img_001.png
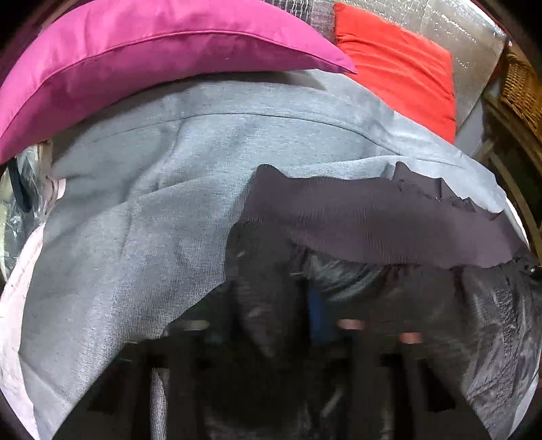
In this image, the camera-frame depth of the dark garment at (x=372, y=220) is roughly 13 centimetres.
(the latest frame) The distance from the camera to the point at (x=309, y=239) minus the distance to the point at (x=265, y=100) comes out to -5 centimetres.
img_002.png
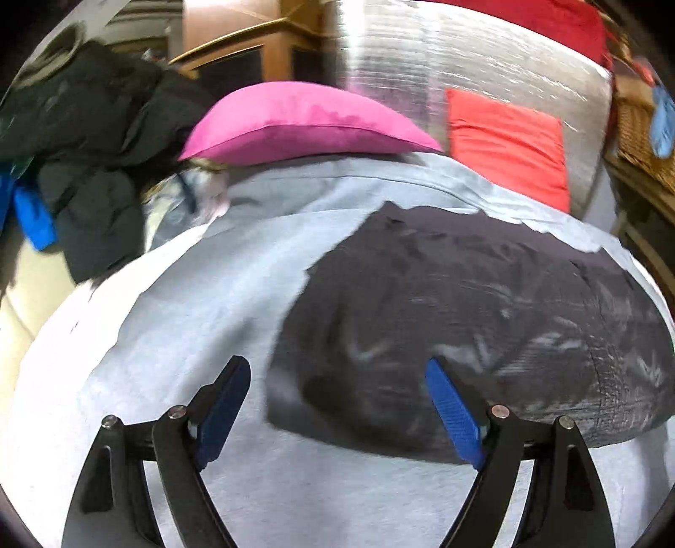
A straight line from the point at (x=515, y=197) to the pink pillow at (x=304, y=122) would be 45 centimetres long.
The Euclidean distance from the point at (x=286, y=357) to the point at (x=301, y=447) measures 6 centimetres.
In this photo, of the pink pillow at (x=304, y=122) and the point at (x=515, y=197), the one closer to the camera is the pink pillow at (x=304, y=122).
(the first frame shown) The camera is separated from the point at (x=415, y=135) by 27 centimetres.
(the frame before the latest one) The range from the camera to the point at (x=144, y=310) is 11 centimetres.
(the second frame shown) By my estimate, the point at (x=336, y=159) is 38 centimetres from the camera.
